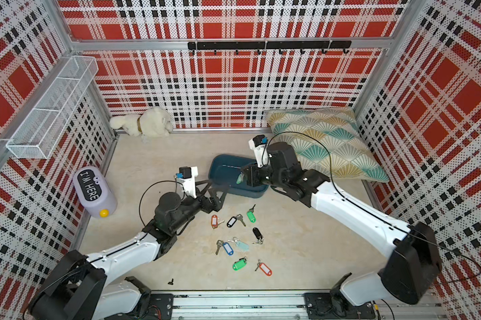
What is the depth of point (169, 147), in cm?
118.5
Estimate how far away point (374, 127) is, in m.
1.068
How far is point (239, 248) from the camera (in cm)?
87.0
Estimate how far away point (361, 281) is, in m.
0.565
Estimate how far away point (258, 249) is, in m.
0.871
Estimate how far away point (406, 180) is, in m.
0.883
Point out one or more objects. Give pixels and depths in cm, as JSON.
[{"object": "black key tag with key", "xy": [255, 231], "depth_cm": 90.2}, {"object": "green key tag with key", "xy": [250, 213], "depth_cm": 95.1}, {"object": "blue key tag", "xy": [229, 251], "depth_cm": 86.1}, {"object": "red key tag with key", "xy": [263, 267], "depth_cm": 82.0}, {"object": "white plush toy", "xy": [155, 121], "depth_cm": 113.6}]
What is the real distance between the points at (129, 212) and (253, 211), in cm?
48.0
